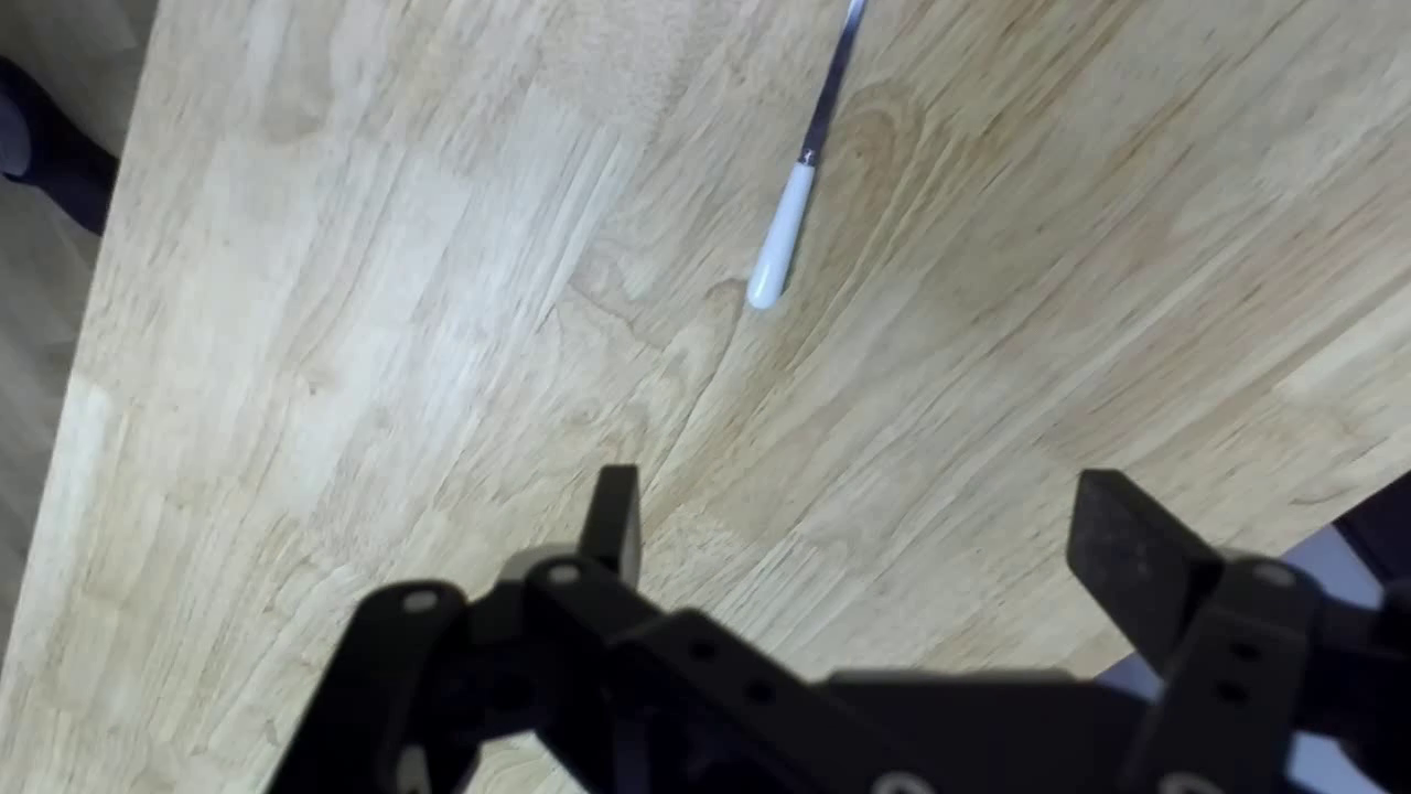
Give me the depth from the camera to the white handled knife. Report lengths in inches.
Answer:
12.9 inches
